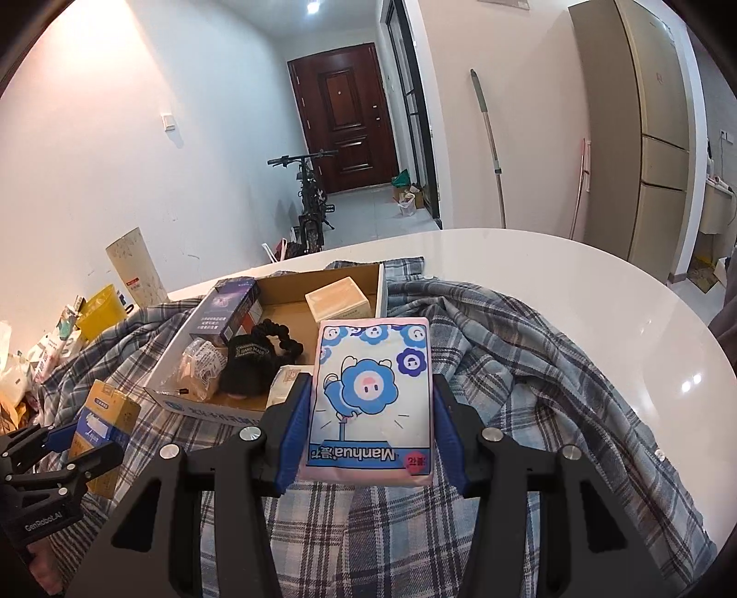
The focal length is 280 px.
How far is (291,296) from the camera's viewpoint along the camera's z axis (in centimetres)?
34.7

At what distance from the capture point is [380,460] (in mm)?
91

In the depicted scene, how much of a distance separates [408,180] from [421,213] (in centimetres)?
62.2

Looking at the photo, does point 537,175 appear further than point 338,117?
No

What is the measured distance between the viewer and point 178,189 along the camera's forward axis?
3.353 ft

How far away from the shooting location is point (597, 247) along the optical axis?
1285 mm

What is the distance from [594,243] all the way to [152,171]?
2.38 metres

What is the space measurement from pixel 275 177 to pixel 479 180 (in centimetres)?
182.3

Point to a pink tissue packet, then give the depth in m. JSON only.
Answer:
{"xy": [373, 405], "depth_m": 0.103}

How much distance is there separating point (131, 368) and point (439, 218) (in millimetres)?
2550

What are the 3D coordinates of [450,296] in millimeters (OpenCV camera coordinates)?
(82, -11, 273)

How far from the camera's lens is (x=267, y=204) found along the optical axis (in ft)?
6.85

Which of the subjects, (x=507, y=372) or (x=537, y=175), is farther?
(x=537, y=175)

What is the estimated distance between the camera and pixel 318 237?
1899mm

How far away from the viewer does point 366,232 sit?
2486mm

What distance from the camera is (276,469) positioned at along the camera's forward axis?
0.06m

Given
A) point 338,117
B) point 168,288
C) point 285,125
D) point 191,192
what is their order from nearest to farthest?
point 168,288 < point 191,192 < point 285,125 < point 338,117

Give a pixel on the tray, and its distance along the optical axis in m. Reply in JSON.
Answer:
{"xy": [203, 407], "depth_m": 0.205}

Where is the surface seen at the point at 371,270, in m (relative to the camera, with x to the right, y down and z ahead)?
(0.004, -0.041, 0.311)

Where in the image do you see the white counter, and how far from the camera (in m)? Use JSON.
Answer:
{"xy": [599, 304], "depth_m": 0.256}
